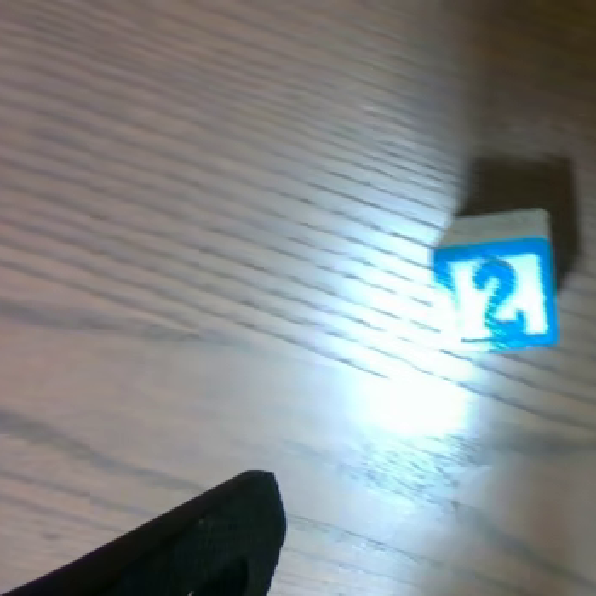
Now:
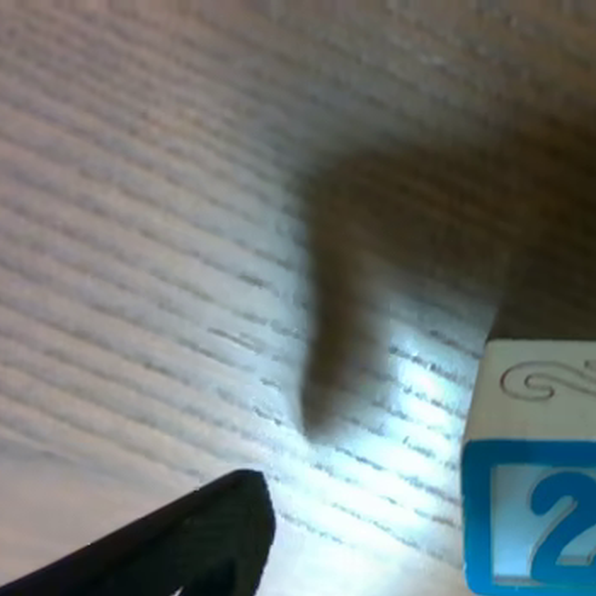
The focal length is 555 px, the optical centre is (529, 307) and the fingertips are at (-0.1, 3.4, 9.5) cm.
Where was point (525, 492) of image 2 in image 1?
[469, 278]
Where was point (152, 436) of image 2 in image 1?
[254, 313]
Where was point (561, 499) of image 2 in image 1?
[490, 280]
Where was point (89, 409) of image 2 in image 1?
[215, 299]
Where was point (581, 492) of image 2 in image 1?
[500, 274]
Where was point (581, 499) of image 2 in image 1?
[501, 278]
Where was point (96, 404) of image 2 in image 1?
[219, 295]
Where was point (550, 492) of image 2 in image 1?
[483, 276]
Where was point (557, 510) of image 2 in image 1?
[489, 287]
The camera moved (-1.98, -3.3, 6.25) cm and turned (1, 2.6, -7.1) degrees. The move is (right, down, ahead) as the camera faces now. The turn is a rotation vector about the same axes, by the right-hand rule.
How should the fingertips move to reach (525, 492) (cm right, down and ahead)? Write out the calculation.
In image 1: (469, 278)
Lens distortion: small
Corrected for the turn = (469, 278) rotated by (-1, -2.6, 7.1) degrees = (447, 279)
Parallax in y = 279 - 492 = -213 px
Pixels from centre = 279 - 307 = -28 px
Depth = (focal length × move down - pixels from centre × move ahead) / parallax = (555 × (-3.3) - (-28) × 6.25) / (-213) = (-1831.5 - (-175)) / (-213) = -1656.5 / (-213) = 7.8 cm
Right of the camera = (x - centre x) × depth / focal length = (525 - 529) × 7.8 / 555 = -0.1 cm
Down from the camera = (y - centre y) × depth / focal length = (492 - 307) × 7.8 / 555 = 2.6 cm
Offset = (right, down, depth) - fingertips = (-0.1, 2.6, 7.8) - (-0.1, 3.4, 9.5) = (0.0, -0.8, -1.7) cm
Between the fingers? maybe
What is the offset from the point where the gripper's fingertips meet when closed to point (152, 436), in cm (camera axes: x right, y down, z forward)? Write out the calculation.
In image 1: (254, 313)
Lens distortion: small
Corrected for the turn = (254, 313) rotated by (-1, -2.6, 7.1) degrees = (223, 286)
Parallax in y = 286 - 436 = -150 px
Pixels from centre = 286 - 307 = -21 px
Depth = (focal length × move down - pixels from centre × move ahead) / parallax = (555 × (-3.3) - (-21) × 6.25) / (-150) = (-1831.5 - (-131.25)) / (-150) = -1700.25 / (-150) = 11.3 cm
Right of the camera = (x - centre x) × depth / focal length = (152 - 529) × 11.3 / 555 = -7.7 cm
Down from the camera = (y - centre y) × depth / focal length = (436 - 307) × 11.3 / 555 = 2.6 cm
Offset = (right, down, depth) - fingertips = (-7.7, 2.6, 11.3) - (-0.1, 3.4, 9.5) = (-7.6, -0.8, 1.8) cm
Between the fingers? no
